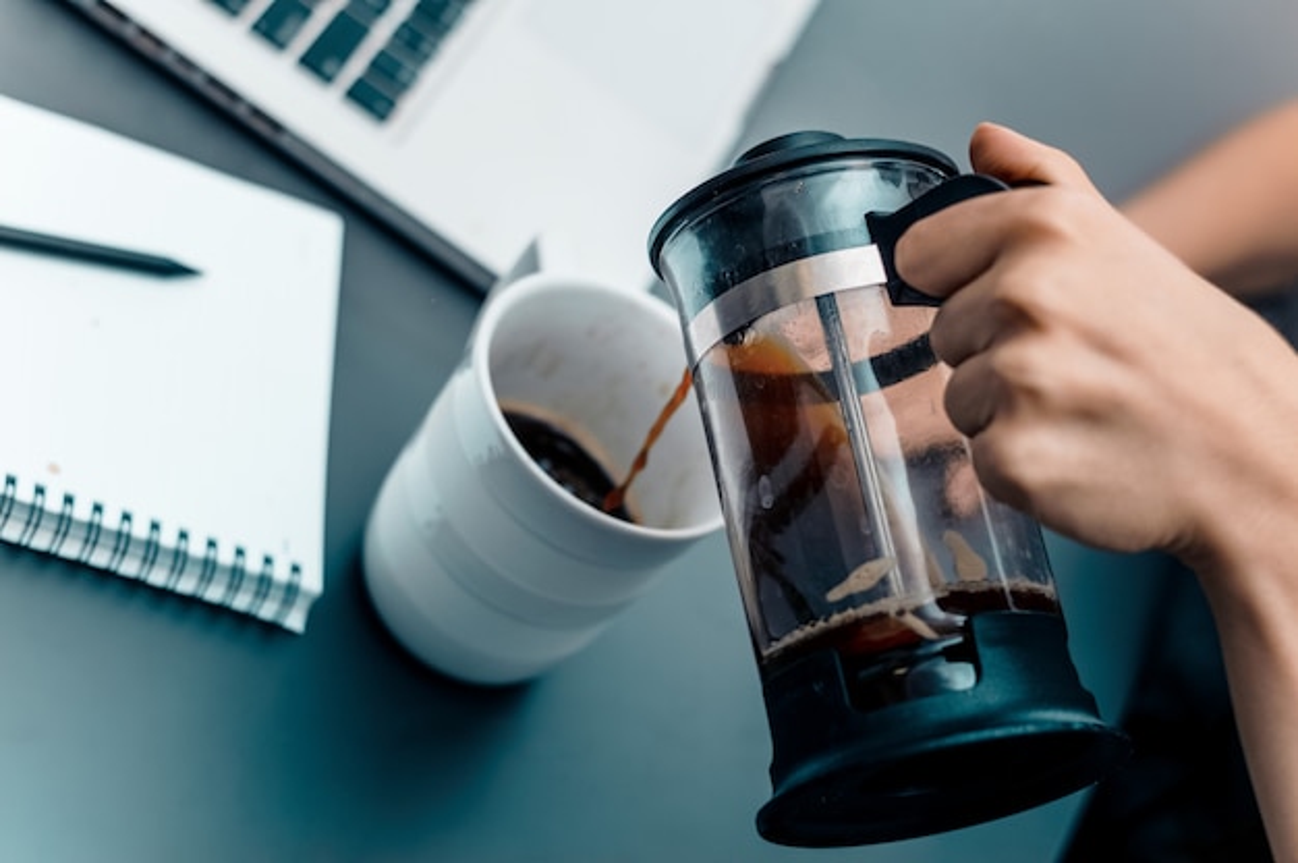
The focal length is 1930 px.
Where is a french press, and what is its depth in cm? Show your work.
Location: (867, 507)
Opposite edges: (768, 146), (954, 824)
Size in pixels = sqrt((954 - 768)^2 + (824 - 146)^2) = 703 px
True size: about 16.6 cm
Distance from the camera = focal length * true size / size in pixels = 1930 * 16.6 / 703 = 45.6 cm
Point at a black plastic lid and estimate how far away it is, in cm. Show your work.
Location: (782, 160)
Opposite edges: (654, 223), (948, 156)
Size in pixels = sqrt((948 - 654)^2 + (223 - 156)^2) = 302 px
True size: about 7.0 cm
Distance from the camera = focal length * true size / size in pixels = 1930 * 7.0 / 302 = 44.7 cm
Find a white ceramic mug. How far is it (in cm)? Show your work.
Location: (519, 523)
Opposite edges: (436, 669), (643, 295)
Size in pixels = sqrt((643 - 436)^2 + (669 - 295)^2) = 427 px
True size: about 12.1 cm
Distance from the camera = focal length * true size / size in pixels = 1930 * 12.1 / 427 = 54.7 cm
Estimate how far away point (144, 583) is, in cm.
54.6
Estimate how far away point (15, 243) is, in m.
0.557
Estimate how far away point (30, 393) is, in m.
0.538
